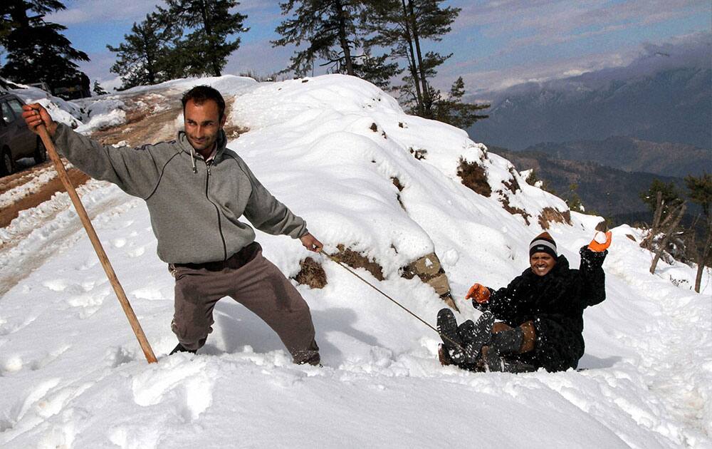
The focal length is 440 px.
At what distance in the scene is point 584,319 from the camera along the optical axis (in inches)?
297

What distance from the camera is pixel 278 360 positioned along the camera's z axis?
9.89 ft

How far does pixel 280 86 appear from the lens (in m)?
18.9

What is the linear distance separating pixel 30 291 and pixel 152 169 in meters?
4.35

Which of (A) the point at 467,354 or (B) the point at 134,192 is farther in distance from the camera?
(A) the point at 467,354

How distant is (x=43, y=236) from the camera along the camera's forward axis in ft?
25.9

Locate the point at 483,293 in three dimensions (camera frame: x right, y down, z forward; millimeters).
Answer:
(1427, 775, 4941)

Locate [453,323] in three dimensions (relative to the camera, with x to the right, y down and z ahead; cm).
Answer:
(102, 103, 459)

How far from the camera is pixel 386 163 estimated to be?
9016mm

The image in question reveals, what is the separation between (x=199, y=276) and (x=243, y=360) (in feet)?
1.98

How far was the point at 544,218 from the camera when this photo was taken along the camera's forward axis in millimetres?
15367

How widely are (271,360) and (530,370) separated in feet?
8.47

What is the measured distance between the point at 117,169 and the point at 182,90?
2003 cm

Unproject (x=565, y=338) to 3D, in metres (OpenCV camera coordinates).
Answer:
(2.05, 1.12, 4.33)

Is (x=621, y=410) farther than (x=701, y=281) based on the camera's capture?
No

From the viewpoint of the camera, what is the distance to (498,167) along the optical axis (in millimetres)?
15562

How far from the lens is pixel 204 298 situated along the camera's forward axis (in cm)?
290

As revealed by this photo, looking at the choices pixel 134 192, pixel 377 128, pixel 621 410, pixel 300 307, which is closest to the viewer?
pixel 134 192

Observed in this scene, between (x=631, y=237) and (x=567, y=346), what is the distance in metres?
20.1

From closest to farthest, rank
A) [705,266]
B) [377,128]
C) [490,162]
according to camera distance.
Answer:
[377,128], [490,162], [705,266]

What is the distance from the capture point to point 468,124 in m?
28.3

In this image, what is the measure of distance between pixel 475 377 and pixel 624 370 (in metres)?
3.31

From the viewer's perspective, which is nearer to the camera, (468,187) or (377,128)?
(377,128)
